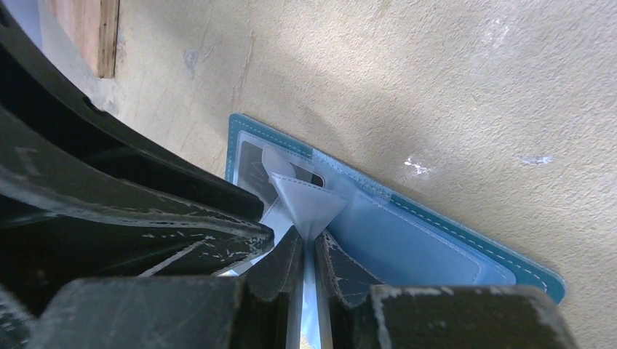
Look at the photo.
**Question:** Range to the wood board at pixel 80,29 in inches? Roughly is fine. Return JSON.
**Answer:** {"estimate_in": 11}

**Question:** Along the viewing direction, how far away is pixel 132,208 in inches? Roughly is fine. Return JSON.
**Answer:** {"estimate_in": 3}

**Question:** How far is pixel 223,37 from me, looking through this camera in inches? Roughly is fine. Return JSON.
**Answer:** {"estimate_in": 7}

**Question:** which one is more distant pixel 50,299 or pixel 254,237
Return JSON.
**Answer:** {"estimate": "pixel 254,237"}

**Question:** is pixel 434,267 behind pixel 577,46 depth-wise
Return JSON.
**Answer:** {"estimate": true}

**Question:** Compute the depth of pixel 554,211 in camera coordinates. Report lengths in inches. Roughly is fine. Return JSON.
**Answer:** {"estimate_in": 4}

